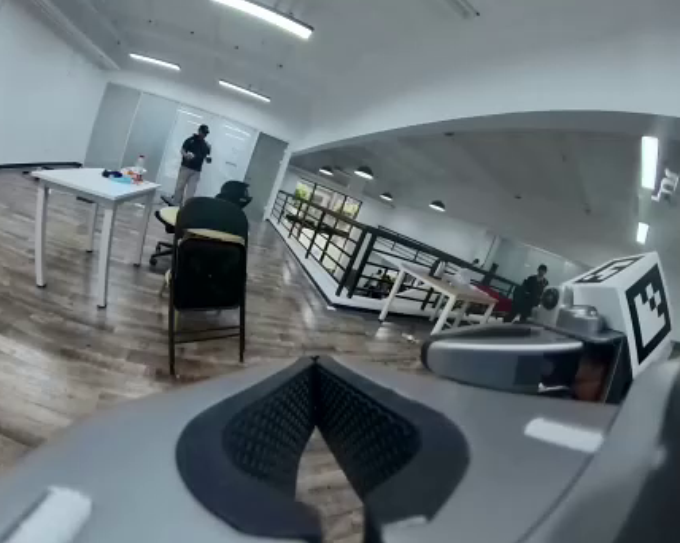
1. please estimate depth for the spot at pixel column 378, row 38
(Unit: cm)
~242.3 cm
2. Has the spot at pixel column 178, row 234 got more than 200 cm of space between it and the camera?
no
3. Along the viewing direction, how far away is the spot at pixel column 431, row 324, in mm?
~3470 mm
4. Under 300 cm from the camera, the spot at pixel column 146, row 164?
no
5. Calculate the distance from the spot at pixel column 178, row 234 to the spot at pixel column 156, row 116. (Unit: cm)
~575.7 cm
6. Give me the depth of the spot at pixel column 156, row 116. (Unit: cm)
~401.0 cm
